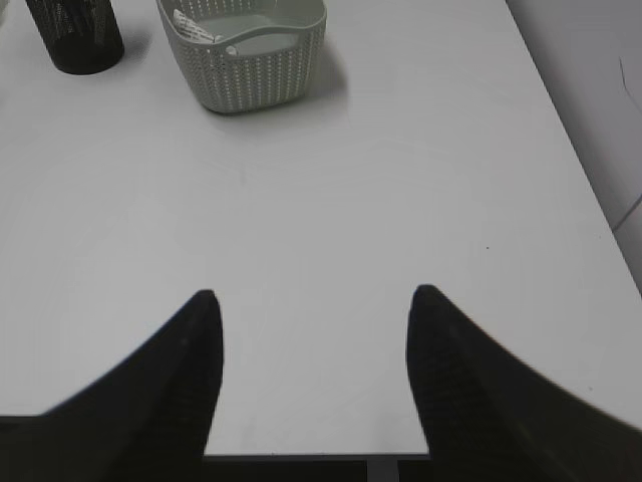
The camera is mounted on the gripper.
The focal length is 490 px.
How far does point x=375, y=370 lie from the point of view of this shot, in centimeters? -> 34.2 centimeters.
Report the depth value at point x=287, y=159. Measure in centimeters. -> 46.3 centimeters.
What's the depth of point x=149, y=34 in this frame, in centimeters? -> 57.6 centimeters.
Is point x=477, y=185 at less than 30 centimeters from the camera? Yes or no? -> No.
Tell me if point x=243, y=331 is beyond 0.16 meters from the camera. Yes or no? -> Yes.
